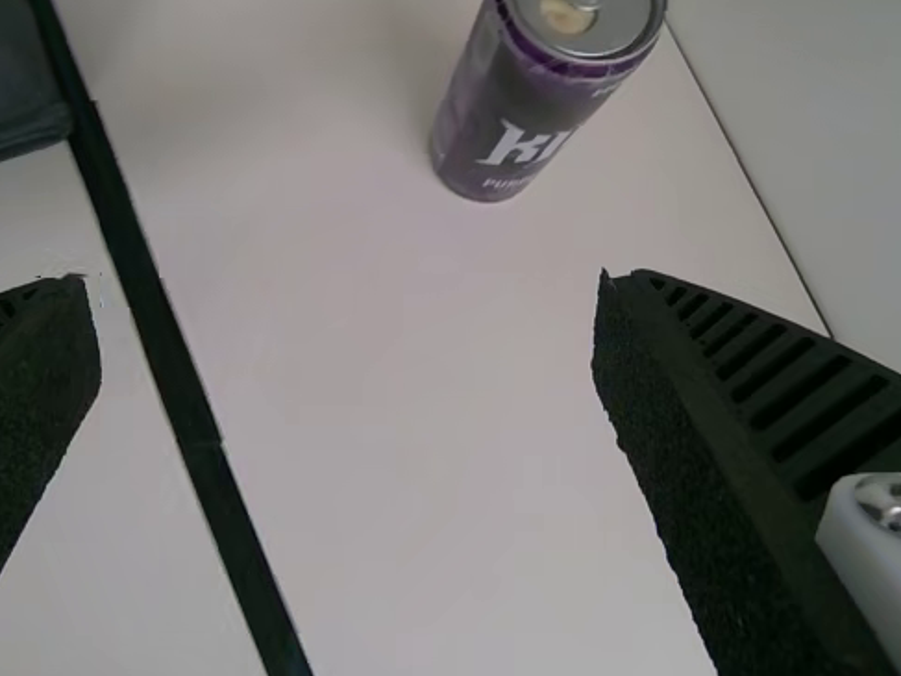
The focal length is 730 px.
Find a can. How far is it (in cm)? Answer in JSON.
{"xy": [574, 6], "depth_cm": 22.4}
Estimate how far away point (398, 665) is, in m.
0.315
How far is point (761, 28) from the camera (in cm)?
36.6
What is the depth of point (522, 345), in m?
0.350
